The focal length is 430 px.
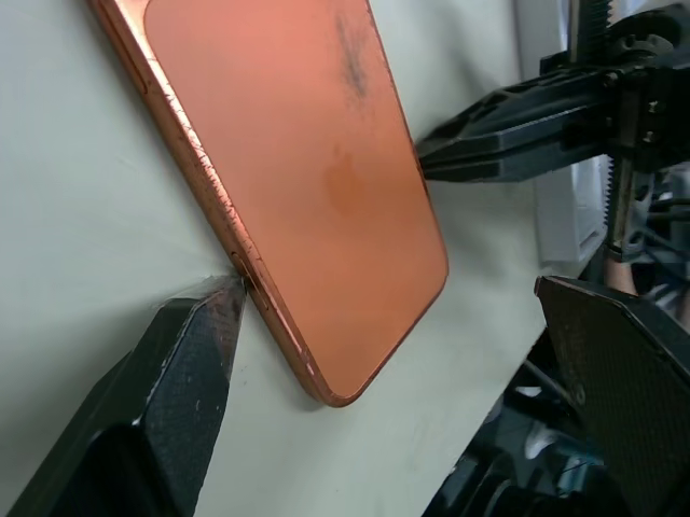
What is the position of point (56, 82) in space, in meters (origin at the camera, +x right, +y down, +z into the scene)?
(-0.053, -0.033, 0.078)

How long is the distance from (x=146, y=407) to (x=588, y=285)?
8.5cm

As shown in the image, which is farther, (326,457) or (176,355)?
(326,457)

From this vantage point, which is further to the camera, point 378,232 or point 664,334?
point 378,232

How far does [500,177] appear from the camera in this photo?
0.445ft

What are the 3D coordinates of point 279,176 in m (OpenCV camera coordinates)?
(-0.015, -0.020, 0.101)

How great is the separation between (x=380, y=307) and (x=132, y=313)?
0.225ft

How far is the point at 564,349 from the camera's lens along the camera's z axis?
0.09 metres

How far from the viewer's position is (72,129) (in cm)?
8.0

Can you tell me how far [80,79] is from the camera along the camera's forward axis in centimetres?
8.0

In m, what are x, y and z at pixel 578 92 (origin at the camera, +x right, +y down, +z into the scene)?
(0.078, -0.056, 0.140)

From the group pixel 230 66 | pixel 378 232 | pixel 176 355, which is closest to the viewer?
pixel 176 355

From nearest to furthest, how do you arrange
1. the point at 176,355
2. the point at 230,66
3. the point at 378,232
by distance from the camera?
the point at 176,355, the point at 230,66, the point at 378,232

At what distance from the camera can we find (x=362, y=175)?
0.12 metres

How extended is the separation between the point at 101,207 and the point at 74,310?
21 mm

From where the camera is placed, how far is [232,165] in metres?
0.09

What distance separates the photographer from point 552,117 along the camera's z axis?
137 millimetres

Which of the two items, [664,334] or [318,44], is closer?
[664,334]

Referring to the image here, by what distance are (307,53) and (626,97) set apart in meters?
0.11

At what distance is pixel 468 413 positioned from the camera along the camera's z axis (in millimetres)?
193

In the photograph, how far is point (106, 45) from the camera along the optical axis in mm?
82

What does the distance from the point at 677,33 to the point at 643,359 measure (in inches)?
5.35

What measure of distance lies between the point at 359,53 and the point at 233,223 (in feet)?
0.21
